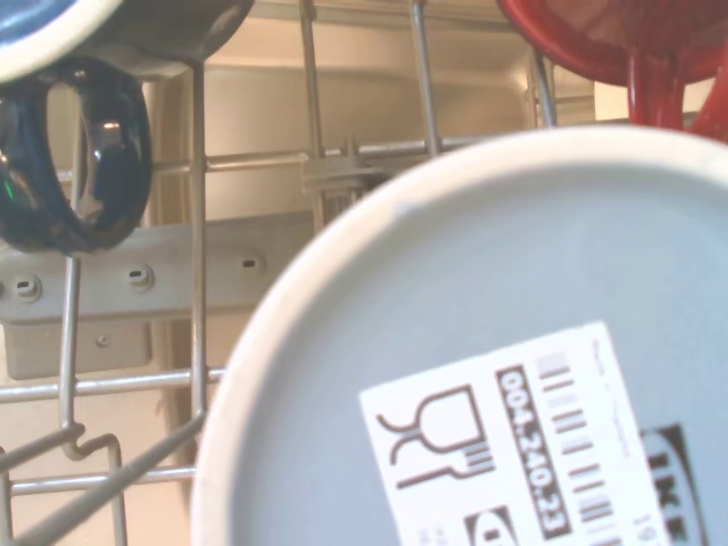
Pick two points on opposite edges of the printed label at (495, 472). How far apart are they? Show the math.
True size: about 2.5 cm
Opposite edges: (391, 502), (637, 432)
Apparent size = sqrt((637 - 391)^2 + (502 - 432)^2) = 256 px
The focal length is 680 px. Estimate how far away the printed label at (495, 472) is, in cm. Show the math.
Distance from the camera = focal length * true size / apparent size = 680 * 2.5 / 256 = 6.6 cm
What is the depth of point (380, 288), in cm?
6.5
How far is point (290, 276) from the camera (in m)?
0.063
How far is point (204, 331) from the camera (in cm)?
17.0
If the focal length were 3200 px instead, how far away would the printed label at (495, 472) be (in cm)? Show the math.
Distance from the camera = focal length * true size / apparent size = 3200 * 2.5 / 256 = 31.2 cm
